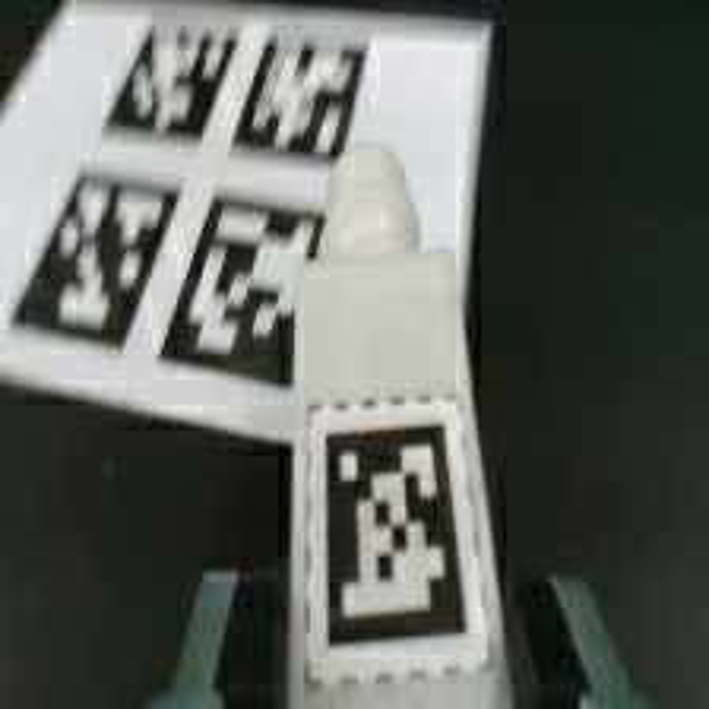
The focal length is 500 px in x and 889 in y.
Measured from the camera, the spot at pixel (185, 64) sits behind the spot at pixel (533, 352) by 87 mm.
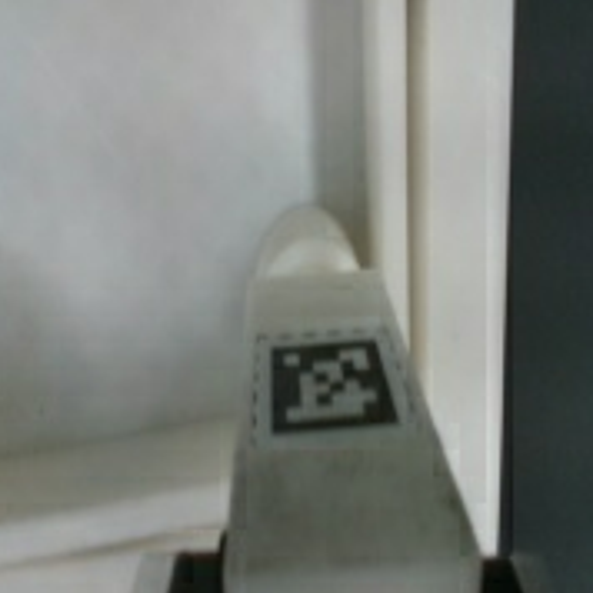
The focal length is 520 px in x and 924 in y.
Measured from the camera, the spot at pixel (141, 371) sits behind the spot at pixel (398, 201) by 29 mm.
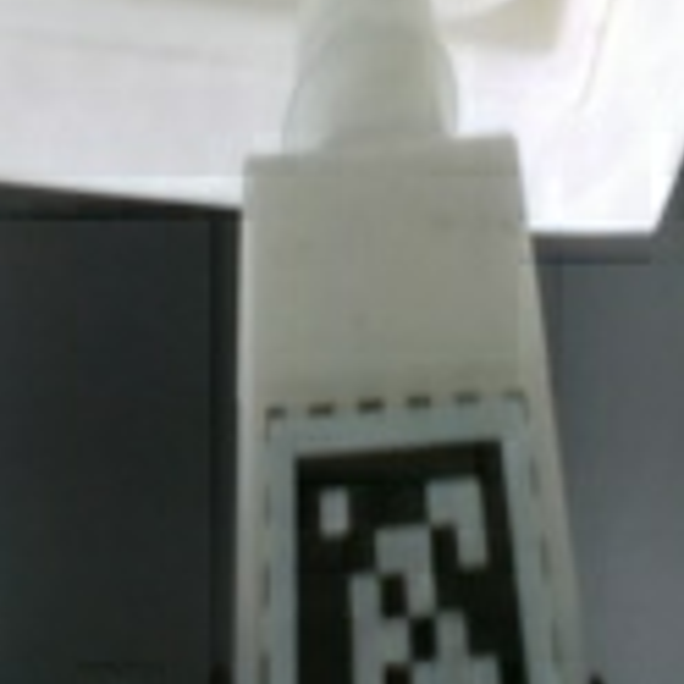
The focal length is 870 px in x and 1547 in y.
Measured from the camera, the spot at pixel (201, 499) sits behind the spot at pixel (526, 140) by 106 mm.
